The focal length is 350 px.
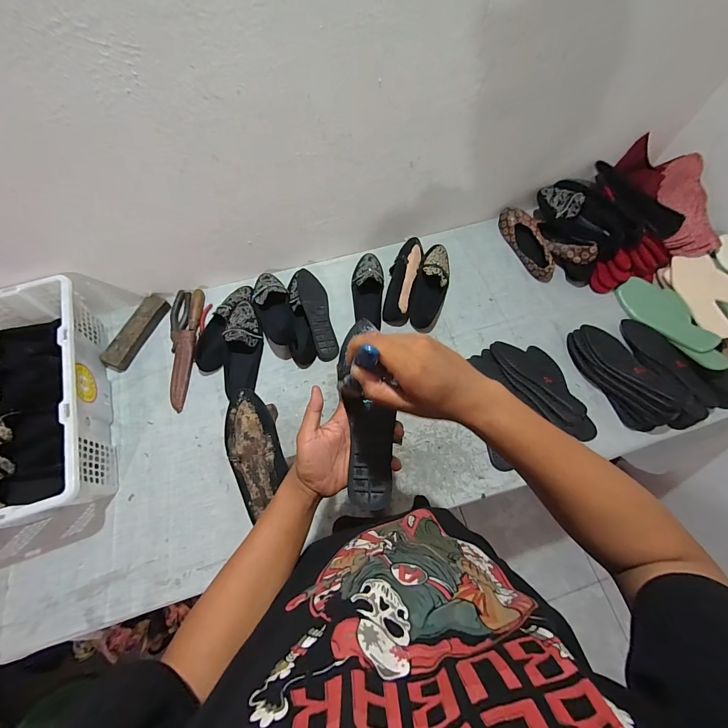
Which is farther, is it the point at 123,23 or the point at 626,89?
the point at 626,89

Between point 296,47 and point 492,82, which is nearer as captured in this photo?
point 296,47

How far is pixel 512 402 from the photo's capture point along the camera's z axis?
0.341 meters

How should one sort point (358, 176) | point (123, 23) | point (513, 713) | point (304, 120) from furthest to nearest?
point (358, 176) → point (304, 120) → point (123, 23) → point (513, 713)

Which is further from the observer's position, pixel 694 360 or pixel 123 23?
pixel 694 360

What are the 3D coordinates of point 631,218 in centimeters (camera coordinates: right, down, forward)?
(67.9, -36.8, 87.5)

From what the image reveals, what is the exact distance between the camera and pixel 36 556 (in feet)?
2.234

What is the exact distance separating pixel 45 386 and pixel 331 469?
2.469 feet

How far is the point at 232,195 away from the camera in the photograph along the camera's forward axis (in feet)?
2.357

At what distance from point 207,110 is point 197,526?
76.2 centimetres

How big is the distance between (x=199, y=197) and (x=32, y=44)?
0.276 metres

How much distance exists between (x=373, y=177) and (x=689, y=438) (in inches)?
55.21

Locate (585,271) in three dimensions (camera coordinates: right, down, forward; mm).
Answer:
(592, -247, 922)

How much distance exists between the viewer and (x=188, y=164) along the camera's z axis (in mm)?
632

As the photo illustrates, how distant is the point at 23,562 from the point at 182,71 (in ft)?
3.035

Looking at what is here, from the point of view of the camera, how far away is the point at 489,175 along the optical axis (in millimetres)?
910

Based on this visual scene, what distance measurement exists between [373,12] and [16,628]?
1.205 m

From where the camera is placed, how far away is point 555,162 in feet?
3.090

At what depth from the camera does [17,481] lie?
27.41 inches

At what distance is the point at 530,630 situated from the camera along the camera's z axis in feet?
0.821

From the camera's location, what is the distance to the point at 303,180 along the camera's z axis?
0.733 m

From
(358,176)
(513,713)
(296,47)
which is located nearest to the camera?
(513,713)

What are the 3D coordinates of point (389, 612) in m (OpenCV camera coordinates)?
(0.020, 0.199, 0.276)
